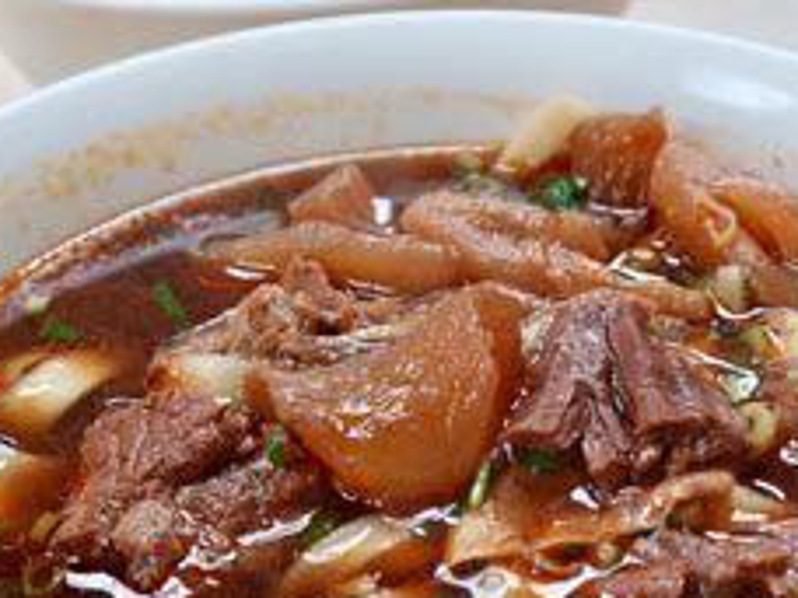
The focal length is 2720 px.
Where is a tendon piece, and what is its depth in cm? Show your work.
Position in the image: (411, 403)
Edges: (316, 456), (516, 337)
Size in pixels = sqrt((516 - 316)**2 + (456 - 337)**2) = 233 px
Actual size ~ 3.5 cm
Distance from the camera = focal length * actual size / size in pixels = 2720 * 3.5 / 233 = 40.9 cm
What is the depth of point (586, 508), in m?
0.411
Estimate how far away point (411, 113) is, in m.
0.502
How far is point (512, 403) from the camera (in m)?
0.422
